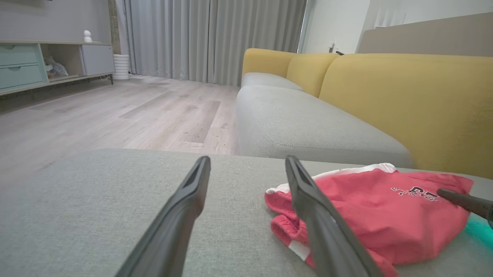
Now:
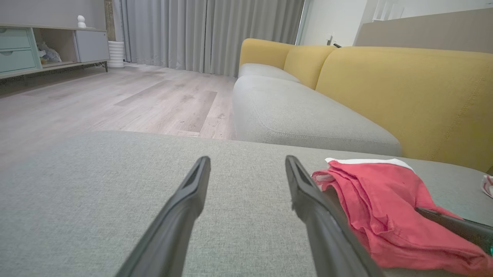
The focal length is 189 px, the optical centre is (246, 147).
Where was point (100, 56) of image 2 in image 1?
[105, 69]
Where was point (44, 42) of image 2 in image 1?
[51, 57]
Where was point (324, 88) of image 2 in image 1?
[328, 96]
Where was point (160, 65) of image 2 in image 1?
[164, 76]
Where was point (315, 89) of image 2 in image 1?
[319, 97]
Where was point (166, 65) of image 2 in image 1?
[170, 76]
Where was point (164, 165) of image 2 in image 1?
[164, 188]
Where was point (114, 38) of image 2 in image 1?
[120, 51]
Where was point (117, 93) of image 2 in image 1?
[122, 105]
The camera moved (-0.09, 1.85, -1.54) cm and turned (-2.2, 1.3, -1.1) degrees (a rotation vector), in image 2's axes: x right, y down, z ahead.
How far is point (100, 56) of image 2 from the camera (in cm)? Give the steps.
Match in image 1: (105, 69)
Lens distortion: too large to triangulate
Estimated depth ≈ 211.3 cm
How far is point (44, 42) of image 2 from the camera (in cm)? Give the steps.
Match in image 1: (51, 57)
Lens distortion: too large to triangulate
Estimated depth ≈ 170.6 cm
